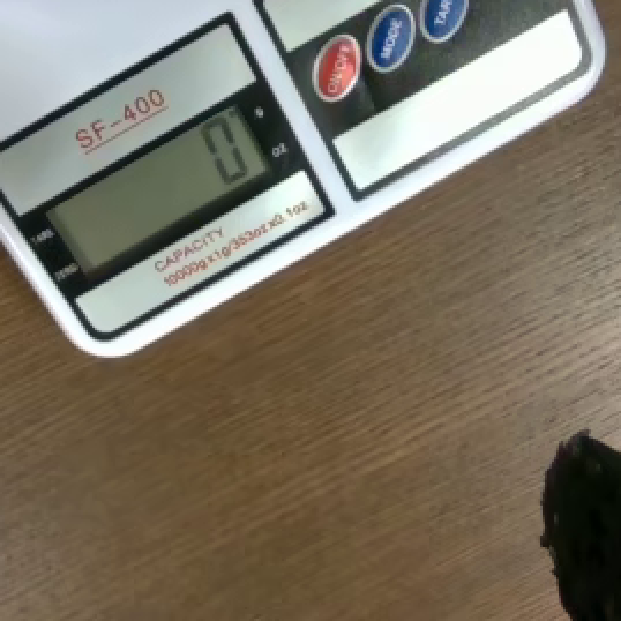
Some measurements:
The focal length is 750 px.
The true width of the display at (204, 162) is 1.7 centimeters.
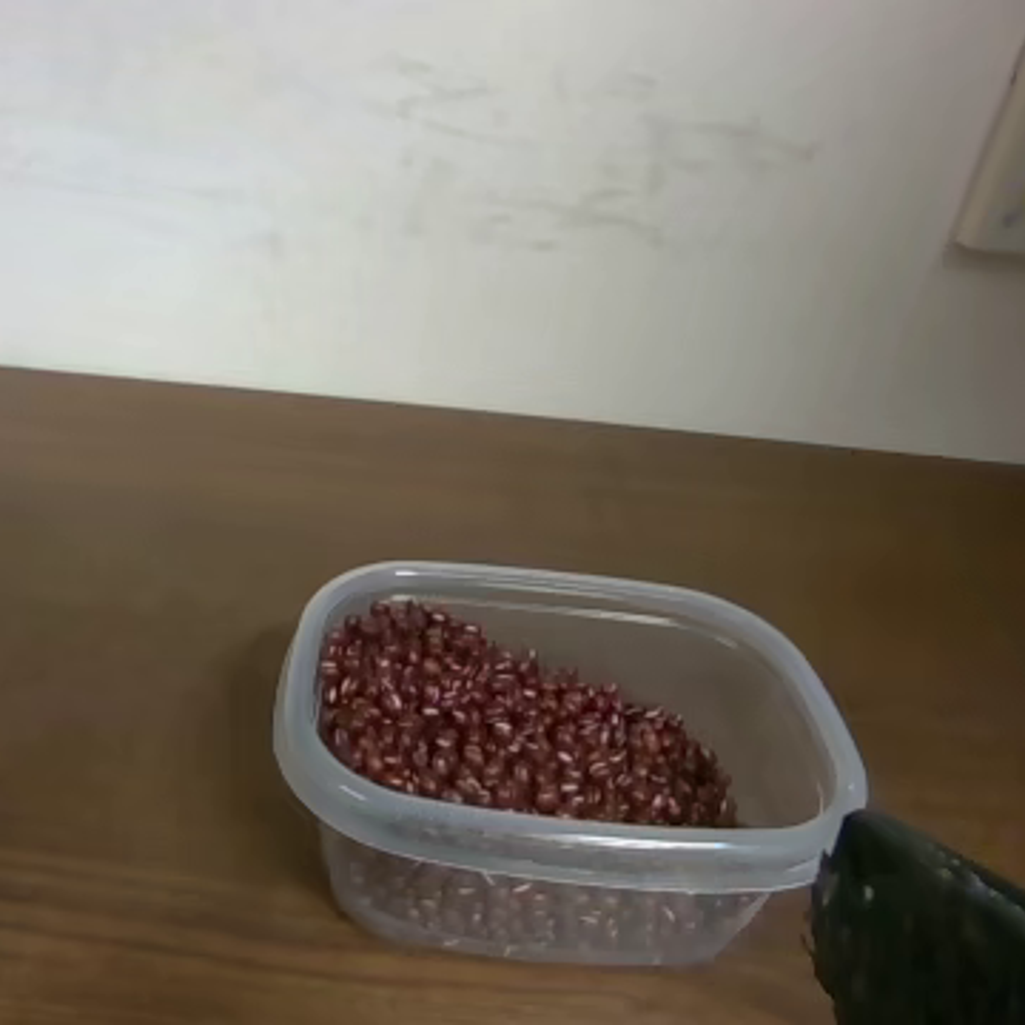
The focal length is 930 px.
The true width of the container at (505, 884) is 15.5 centimeters.
